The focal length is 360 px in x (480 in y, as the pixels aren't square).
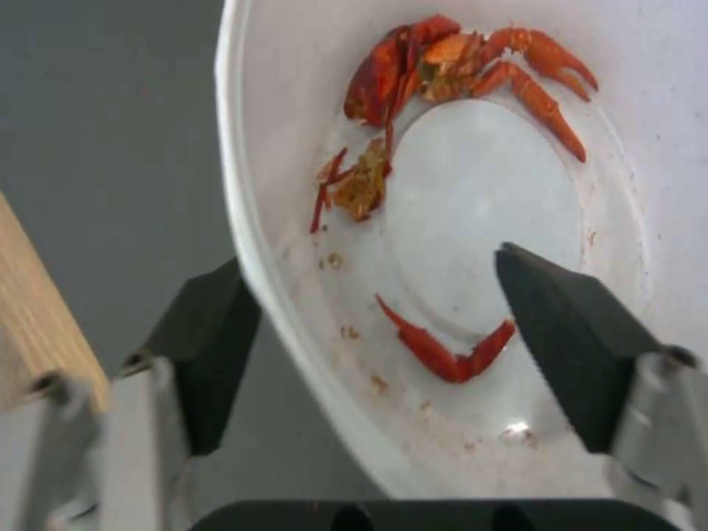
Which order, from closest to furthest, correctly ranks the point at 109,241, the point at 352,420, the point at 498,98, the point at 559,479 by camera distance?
the point at 352,420 → the point at 559,479 → the point at 109,241 → the point at 498,98

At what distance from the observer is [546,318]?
0.102m

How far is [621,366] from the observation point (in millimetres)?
79

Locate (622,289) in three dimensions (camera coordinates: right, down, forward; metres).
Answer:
(0.143, 0.010, 0.191)

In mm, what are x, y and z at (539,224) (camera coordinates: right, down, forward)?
(102, -17, 199)

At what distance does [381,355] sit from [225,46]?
12.1 centimetres

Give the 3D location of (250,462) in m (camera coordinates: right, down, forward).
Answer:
(-0.048, 0.068, 0.164)

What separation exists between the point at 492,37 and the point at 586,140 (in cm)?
7.2

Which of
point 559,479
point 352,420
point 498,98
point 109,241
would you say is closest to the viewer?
point 352,420

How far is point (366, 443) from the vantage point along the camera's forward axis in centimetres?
8.7

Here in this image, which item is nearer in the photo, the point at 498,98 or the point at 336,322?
the point at 336,322

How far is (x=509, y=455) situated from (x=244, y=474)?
0.123 meters

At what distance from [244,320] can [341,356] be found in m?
0.082

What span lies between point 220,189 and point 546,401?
189 mm

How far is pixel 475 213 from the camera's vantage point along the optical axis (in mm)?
200

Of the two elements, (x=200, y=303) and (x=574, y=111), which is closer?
(x=200, y=303)

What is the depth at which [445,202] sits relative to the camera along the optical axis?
201mm

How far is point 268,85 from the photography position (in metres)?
0.145

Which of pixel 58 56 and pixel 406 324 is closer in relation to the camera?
pixel 406 324

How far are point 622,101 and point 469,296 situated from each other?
0.119 meters

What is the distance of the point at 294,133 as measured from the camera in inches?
7.04

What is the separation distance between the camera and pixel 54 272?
0.184 m

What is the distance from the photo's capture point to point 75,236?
0.189 m
